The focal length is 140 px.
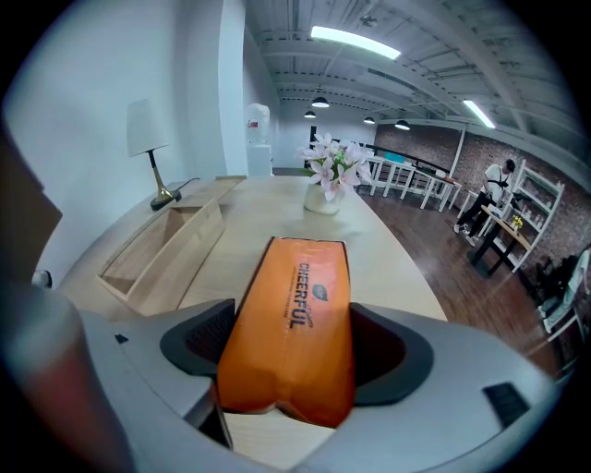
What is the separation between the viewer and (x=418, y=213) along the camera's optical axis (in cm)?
199.3

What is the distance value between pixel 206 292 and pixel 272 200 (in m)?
0.332

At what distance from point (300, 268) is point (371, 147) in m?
3.471

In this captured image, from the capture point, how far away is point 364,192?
2.514 m

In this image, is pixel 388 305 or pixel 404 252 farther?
pixel 404 252

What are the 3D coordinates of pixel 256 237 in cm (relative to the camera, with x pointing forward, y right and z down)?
(29.0, -8.0, 0.7)

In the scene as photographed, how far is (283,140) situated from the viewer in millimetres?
4366

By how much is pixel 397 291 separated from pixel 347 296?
0.167 metres

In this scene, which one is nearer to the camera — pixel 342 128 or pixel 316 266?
pixel 316 266

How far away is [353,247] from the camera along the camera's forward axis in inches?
10.87

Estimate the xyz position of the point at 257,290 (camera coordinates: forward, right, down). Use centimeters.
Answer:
(10.3, -2.9, 4.4)

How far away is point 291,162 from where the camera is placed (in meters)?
4.685

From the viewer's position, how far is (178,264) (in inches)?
6.49

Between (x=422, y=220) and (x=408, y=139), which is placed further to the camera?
(x=408, y=139)

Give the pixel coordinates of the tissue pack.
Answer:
(294,323)

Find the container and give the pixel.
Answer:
[161, 255]

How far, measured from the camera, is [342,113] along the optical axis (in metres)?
3.801

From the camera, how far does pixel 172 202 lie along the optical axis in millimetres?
248

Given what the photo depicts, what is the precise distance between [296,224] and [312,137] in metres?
3.724
